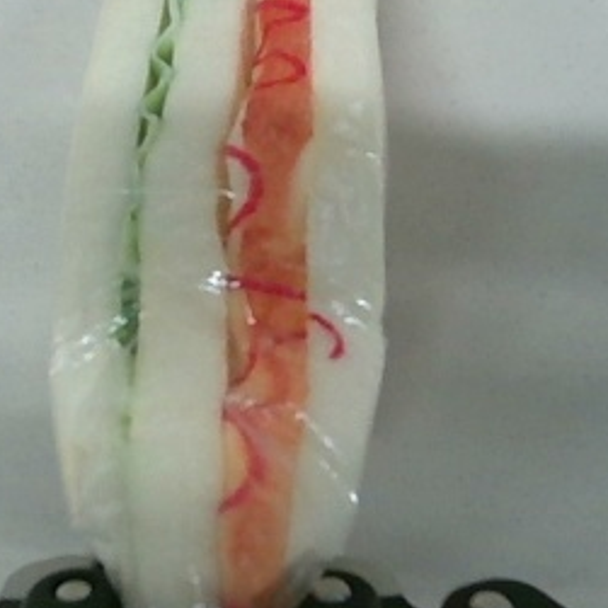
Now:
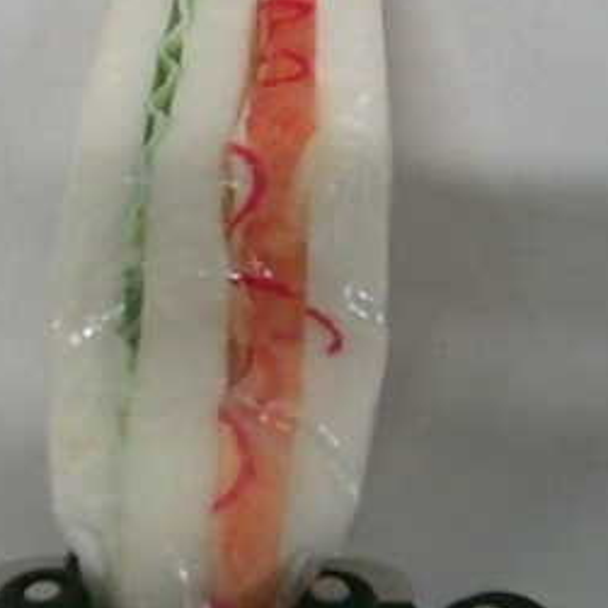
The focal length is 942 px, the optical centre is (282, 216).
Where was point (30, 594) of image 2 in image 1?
on the gripper
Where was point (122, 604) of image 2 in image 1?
moved
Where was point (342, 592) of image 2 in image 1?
on the gripper
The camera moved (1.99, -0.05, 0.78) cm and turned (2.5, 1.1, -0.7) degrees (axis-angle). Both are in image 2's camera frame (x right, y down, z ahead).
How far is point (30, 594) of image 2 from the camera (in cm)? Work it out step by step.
Same point in image 1: it moves with the camera, so can't triangulate
Estimated depth ≈ 11.7 cm
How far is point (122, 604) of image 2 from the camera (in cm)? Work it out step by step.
Same point in image 1: it moved, so can't triangulate
Estimated depth ≈ 11.7 cm
